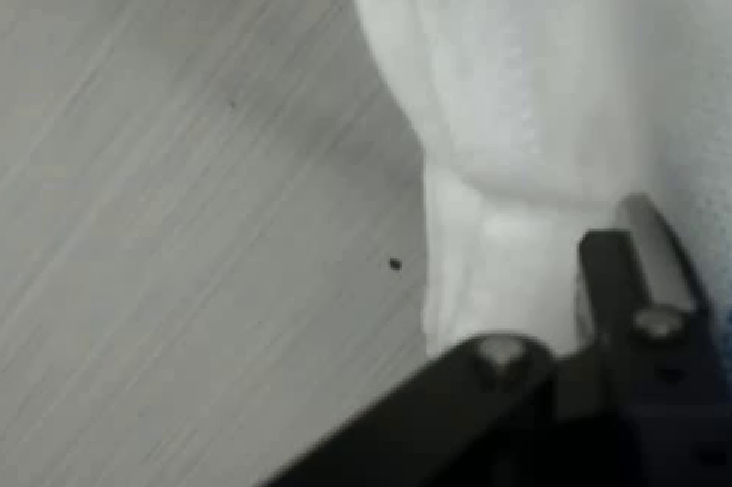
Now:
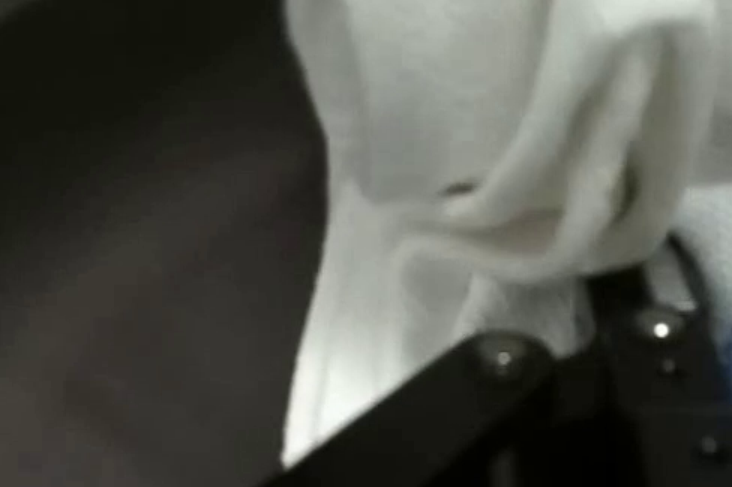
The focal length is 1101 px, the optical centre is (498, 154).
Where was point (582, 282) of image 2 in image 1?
moved
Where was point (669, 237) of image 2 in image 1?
moved
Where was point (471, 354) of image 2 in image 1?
on the gripper
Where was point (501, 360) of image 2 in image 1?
on the gripper
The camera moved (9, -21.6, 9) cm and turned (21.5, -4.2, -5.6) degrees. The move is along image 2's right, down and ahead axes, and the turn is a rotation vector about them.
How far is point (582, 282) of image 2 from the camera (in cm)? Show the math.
Match in image 1: it moved, so can't triangulate
Estimated depth ≈ 15.4 cm
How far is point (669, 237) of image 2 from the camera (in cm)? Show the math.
Match in image 1: it moved, so can't triangulate
Estimated depth ≈ 15.3 cm
